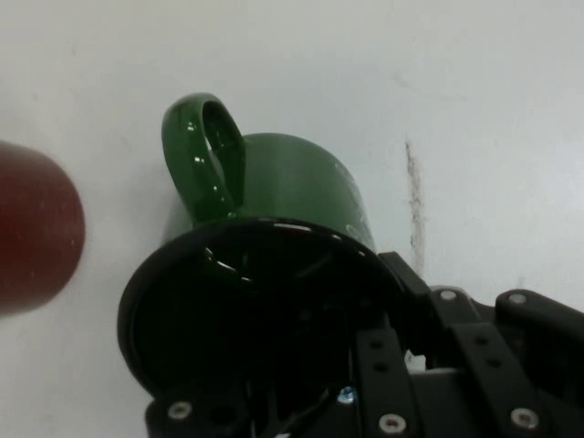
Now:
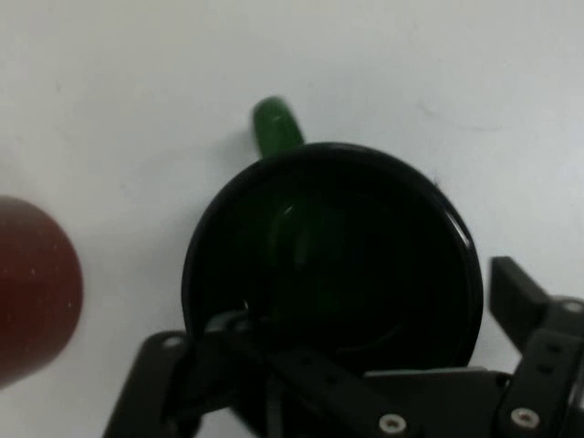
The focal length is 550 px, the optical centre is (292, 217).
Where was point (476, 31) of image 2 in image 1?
[446, 12]
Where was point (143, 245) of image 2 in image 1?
[141, 194]
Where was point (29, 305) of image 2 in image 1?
[37, 231]
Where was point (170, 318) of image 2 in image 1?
hidden
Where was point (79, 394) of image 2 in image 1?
[76, 329]
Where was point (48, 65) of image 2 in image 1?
[65, 30]
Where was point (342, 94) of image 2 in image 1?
[326, 64]
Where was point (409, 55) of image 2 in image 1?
[386, 31]
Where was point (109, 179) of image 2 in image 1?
[113, 133]
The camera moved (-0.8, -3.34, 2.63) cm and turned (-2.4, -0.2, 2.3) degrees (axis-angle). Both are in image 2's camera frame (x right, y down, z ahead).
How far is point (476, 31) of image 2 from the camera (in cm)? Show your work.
Match in image 1: (446, 12)
Lens distortion: small
Without the rotation = (446, 12) rotated by (2.4, 0.2, -2.3) degrees = (442, -21)
Shift in y = -21 − 31 = -52 px
Pixels from centre = -21 − 217 = -238 px
Depth = (focal length × move down − pixels from centre × move ahead) ÷ shift = (550 × (-3.34) − (-238) × 2.63) ÷ (-52) = (-1837 − (-625.94)) ÷ (-52) = -1211.06 ÷ (-52) = 23.3 cm
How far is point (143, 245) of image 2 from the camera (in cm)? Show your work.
Match in image 1: (141, 194)
Lens distortion: small
Without the rotation = (141, 194) rotated by (2.4, 0.2, -2.3) degrees = (141, 177)
Shift in y = 177 − 245 = -68 px
Pixels from centre = 177 − 217 = -40 px
Depth = (focal length × move down − pixels from centre × move ahead) ÷ shift = (550 × (-3.34) − (-40) × 2.63) ÷ (-68) = (-1837 − (-105.2)) ÷ (-68) = -1731.8 ÷ (-68) = 25.5 cm
